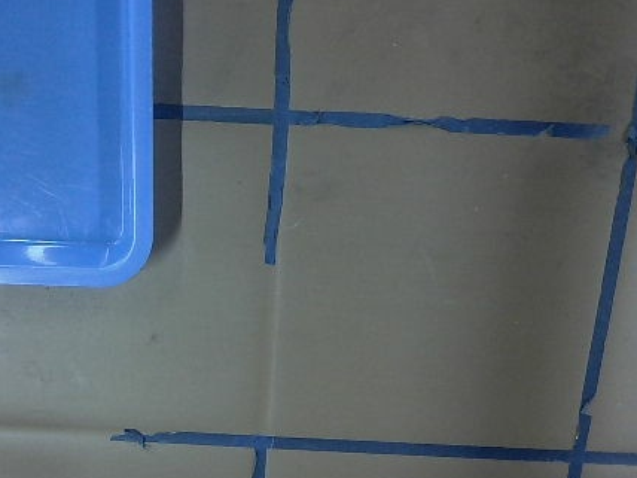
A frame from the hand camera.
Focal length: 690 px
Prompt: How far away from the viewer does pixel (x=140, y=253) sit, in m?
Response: Roughly 0.452 m from the viewpoint.

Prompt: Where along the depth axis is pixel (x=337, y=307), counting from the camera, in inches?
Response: About 19.5 in.

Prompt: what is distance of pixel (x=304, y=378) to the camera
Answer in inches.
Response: Its depth is about 19.9 in.

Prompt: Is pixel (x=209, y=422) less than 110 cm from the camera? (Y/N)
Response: Y

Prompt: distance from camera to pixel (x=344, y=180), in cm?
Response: That's 47.6 cm.

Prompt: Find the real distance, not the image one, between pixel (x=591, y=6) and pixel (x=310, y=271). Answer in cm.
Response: About 25.0 cm, straight-line.

